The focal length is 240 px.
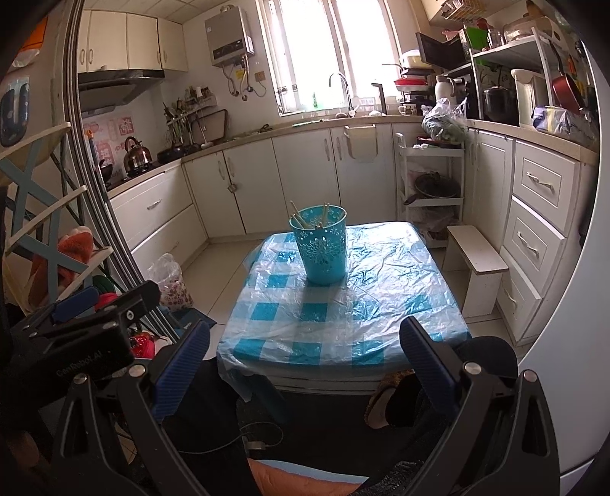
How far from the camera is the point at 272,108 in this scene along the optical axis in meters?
1.676

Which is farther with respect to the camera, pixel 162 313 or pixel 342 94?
pixel 342 94

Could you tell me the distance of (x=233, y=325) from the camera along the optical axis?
483 millimetres

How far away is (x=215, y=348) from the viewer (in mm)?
949

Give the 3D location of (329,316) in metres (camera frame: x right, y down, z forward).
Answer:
(0.049, 0.125, 0.469)

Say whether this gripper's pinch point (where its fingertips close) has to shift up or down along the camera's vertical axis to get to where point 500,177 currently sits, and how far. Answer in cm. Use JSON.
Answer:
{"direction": "up", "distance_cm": 35.2}

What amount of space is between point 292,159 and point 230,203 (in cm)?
57.1

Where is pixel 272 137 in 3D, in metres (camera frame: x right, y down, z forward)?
(-0.205, -0.739, 1.324)

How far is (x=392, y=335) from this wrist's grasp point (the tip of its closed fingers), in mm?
323

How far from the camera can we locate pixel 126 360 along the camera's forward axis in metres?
0.079

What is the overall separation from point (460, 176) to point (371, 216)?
25.77 inches

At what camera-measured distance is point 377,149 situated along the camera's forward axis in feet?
3.852

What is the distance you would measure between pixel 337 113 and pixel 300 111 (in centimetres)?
30.5

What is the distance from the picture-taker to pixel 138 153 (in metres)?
1.296

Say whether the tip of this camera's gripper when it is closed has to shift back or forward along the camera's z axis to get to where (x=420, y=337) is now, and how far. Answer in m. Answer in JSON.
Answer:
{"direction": "back", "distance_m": 0.034}

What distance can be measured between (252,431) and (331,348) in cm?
52.0

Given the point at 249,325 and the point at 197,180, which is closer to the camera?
the point at 249,325

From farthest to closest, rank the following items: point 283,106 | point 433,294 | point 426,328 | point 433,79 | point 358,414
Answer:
1. point 283,106
2. point 433,79
3. point 358,414
4. point 433,294
5. point 426,328

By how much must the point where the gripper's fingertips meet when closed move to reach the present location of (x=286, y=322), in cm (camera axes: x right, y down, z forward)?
(-4.1, 10.1, 34.4)

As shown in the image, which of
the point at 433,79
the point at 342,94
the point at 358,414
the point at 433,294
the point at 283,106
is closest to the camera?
the point at 433,294

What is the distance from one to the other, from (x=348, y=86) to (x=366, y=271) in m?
1.610

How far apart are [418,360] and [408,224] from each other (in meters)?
0.717

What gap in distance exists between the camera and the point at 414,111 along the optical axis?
3.883 ft

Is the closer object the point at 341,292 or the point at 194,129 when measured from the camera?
the point at 341,292

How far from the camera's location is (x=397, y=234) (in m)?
0.698

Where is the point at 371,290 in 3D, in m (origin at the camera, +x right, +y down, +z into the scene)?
(0.150, 0.078, 0.514)

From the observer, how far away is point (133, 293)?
11.4 cm
